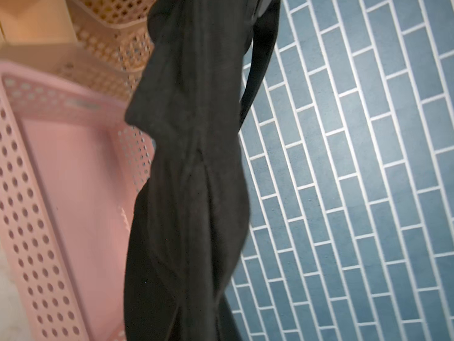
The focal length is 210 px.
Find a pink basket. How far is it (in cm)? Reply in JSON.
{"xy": [62, 160], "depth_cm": 32.2}
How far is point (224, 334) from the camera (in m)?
0.070
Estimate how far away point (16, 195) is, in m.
0.221
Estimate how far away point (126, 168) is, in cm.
45.9
